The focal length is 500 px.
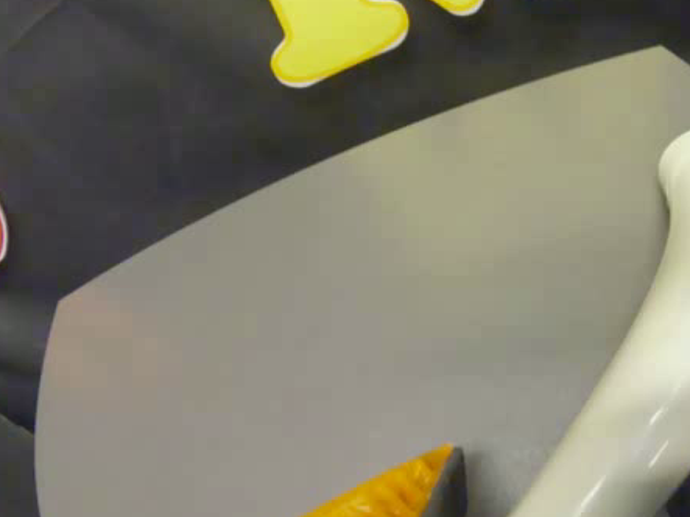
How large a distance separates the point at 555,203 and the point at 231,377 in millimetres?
161

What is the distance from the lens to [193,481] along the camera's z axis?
0.175 m

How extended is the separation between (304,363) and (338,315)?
1.04 inches

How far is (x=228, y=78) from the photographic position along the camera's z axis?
1.329 ft

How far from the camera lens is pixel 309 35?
0.377 metres

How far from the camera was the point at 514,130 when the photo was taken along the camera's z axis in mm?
241

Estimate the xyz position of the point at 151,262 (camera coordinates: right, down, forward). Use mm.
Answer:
(-127, 2, 303)

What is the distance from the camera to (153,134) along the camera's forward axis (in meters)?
0.441

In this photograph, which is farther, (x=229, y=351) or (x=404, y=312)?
(x=229, y=351)

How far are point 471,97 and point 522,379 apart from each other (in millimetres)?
353

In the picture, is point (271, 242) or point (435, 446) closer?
point (435, 446)

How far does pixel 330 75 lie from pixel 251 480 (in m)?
0.363

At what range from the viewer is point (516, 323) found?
0.163m

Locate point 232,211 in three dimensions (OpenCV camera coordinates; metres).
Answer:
(-0.070, -0.031, 0.297)

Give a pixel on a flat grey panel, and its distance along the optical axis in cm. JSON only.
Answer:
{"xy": [307, 344], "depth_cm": 19.8}

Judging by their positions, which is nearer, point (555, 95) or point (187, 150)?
point (555, 95)

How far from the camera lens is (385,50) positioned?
0.390m

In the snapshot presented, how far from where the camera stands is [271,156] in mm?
479
